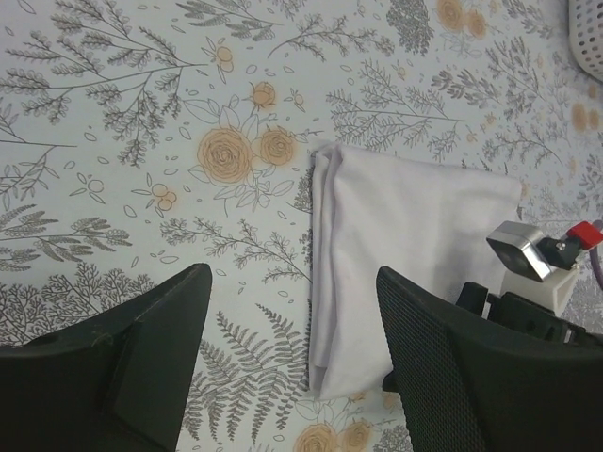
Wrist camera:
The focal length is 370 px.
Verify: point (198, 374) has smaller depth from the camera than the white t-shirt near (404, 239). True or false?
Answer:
true
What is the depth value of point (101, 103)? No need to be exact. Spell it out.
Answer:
twenty-two centimetres
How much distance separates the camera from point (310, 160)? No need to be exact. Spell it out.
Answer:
twenty-nine centimetres
